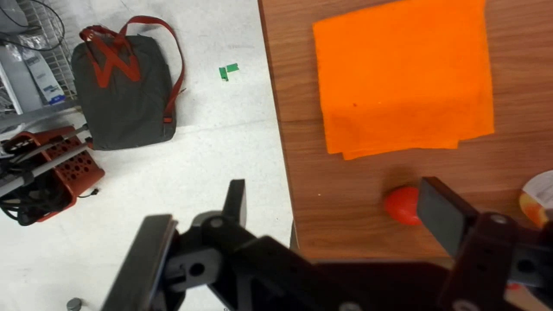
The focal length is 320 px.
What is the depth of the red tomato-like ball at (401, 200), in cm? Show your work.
True span ≈ 4.1 cm
Edges: (400, 188), (403, 224)
Span in pixels = √((403 − 400)² + (224 − 188)²) = 36 px
Depth = focal length × true span ÷ span in pixels = 320 × 4.1 ÷ 36 = 36.4 cm
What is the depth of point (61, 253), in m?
1.60
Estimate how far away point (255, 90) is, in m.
1.09
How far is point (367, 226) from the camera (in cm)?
39.2
